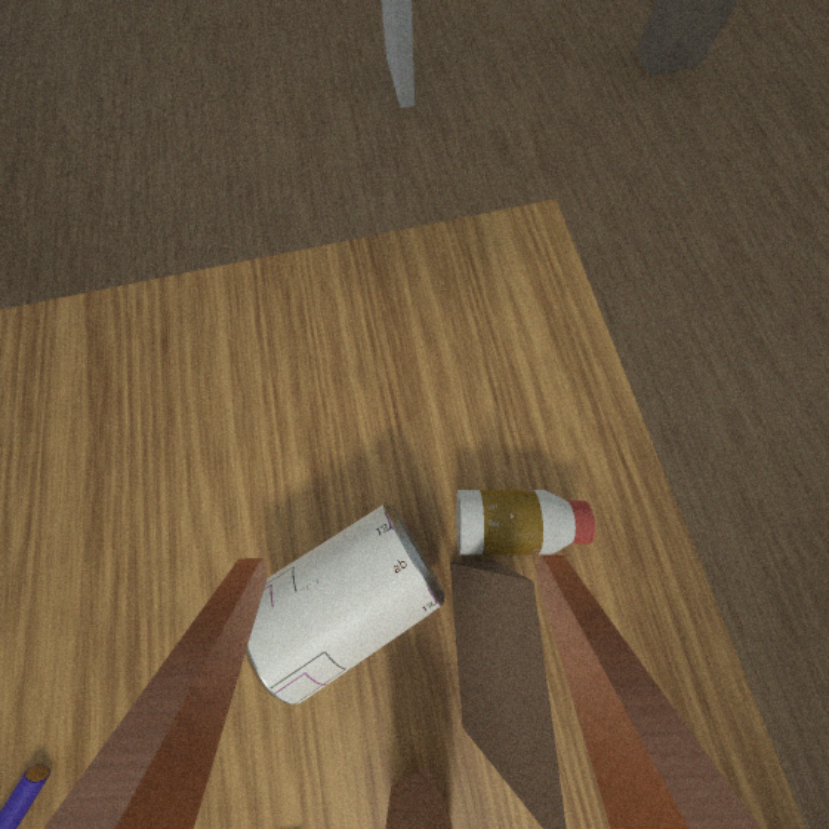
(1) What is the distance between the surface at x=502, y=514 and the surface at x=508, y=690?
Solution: 95 millimetres
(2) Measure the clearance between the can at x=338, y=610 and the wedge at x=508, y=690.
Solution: 14 millimetres
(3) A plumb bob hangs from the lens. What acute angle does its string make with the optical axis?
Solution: 16 degrees
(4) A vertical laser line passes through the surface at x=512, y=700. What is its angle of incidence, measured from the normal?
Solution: 73 degrees
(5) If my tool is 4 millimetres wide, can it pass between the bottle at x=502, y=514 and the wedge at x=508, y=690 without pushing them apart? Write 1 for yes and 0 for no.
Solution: 1
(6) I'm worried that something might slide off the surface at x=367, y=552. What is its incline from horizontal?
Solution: 24 degrees
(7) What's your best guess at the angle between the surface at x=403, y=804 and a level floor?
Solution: 90 degrees
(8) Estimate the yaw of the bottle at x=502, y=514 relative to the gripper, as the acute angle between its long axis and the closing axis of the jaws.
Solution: 1 degree
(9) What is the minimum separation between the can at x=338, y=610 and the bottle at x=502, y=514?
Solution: 22 millimetres
